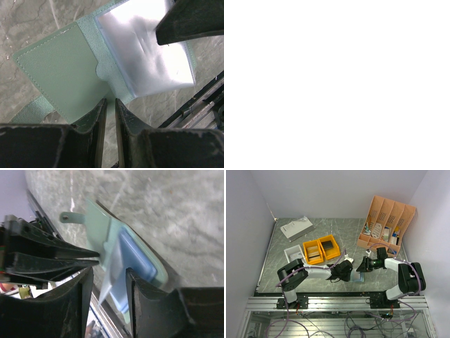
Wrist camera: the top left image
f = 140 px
Relative to the gripper, the card holder at (66, 76) is on the left.
